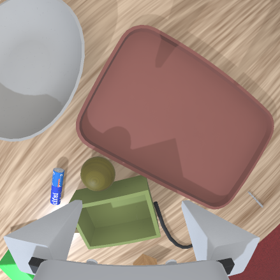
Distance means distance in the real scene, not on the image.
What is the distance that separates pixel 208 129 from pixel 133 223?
0.156 m

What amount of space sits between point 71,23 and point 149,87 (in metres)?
0.110

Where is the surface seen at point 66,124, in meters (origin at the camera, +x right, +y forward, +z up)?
(-0.087, 0.210, 0.019)

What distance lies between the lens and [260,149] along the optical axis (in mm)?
217

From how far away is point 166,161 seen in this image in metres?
0.222

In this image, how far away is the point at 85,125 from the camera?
20.8cm

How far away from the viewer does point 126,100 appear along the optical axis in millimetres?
204

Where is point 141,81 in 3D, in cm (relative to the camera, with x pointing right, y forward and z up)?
(0.2, 20.0, 6.5)

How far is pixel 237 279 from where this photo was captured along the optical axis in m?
1.200

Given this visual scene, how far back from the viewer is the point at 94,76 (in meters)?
0.200

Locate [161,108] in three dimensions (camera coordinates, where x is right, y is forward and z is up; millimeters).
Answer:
(24, 208, 35)

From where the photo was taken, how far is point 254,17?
18.7 cm

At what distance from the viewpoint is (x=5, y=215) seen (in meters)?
0.236

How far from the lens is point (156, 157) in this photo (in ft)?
0.723

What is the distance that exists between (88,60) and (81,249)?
27.7 centimetres
